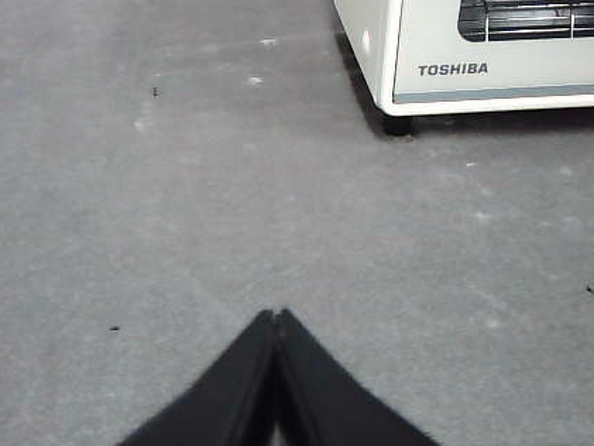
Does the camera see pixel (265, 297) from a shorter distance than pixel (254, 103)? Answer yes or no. yes
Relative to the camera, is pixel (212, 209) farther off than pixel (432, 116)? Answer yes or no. no
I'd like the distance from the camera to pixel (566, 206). 0.356 m
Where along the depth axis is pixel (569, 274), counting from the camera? 0.312 m
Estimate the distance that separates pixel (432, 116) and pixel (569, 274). 0.165 m
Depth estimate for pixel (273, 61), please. 0.517 m
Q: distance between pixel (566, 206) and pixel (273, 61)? 0.262 m
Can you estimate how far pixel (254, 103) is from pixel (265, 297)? 0.199 m
